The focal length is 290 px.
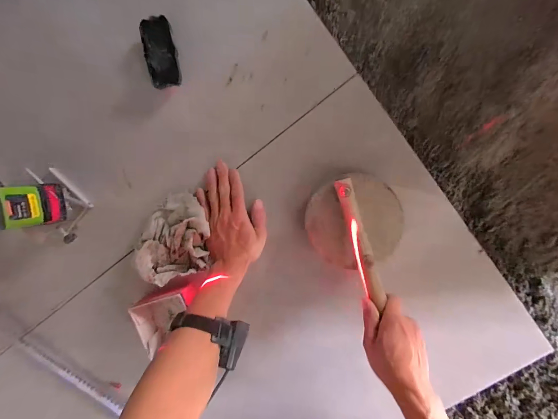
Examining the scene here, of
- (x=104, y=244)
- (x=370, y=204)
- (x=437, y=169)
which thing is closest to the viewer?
(x=370, y=204)

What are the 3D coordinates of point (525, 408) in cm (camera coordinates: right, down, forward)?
(45.4, 36.5, 52.7)

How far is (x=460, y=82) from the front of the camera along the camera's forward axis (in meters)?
0.49

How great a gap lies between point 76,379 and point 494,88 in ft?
3.16

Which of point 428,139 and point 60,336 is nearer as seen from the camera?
point 428,139

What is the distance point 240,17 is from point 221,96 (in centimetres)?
13.0

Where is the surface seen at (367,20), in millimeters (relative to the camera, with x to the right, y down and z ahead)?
(152, -324, 490)

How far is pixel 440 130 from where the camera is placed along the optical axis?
49.6cm

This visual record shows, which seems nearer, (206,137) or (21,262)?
(206,137)

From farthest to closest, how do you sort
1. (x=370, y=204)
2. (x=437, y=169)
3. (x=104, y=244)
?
(x=104, y=244), (x=437, y=169), (x=370, y=204)

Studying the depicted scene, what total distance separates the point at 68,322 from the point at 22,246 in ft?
0.61

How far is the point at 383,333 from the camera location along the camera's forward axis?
39.4 centimetres

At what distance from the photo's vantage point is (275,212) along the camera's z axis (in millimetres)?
507

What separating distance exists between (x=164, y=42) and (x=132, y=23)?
0.341 ft

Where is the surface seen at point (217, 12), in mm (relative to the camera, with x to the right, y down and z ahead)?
(-103, -331, 481)

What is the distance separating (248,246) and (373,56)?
0.39 meters

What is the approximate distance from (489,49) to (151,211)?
0.66 metres

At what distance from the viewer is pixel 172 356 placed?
34.8 cm

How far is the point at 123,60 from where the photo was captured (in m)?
0.51

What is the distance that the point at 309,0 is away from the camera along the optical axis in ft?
1.56

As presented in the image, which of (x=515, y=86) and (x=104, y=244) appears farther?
(x=104, y=244)

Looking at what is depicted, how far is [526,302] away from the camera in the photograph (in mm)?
511

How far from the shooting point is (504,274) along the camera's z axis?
20.08 inches
